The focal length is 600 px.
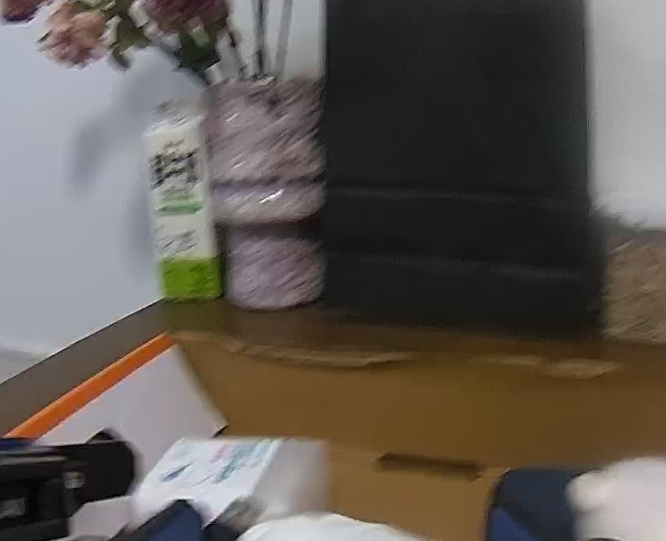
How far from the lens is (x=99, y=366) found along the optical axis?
51.0 centimetres

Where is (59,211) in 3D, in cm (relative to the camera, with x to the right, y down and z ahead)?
(-43.1, -10.5, 89.1)

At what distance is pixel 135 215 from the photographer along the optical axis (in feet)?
2.711

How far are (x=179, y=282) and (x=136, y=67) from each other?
0.322 metres

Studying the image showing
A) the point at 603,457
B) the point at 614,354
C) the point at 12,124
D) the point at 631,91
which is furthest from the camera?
the point at 12,124

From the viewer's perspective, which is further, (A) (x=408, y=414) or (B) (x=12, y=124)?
(B) (x=12, y=124)

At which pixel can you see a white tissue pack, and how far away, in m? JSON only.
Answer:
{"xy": [225, 469], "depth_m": 0.256}

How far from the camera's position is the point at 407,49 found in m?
0.520

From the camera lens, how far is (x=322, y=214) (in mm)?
627

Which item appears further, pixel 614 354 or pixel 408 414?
pixel 614 354

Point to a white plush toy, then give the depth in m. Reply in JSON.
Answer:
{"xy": [655, 501], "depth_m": 0.160}

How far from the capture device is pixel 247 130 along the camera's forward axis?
582 mm

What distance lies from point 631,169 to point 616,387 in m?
0.357

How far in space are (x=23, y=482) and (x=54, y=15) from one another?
21.74 inches

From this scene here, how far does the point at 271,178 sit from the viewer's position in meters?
0.592

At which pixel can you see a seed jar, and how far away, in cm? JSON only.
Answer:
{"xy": [655, 286], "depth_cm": 47.2}

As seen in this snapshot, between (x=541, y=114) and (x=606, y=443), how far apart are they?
0.972 feet

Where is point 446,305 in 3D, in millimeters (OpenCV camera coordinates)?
(103, 31, 547)

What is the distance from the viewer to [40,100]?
0.856m

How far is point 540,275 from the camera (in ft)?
1.658
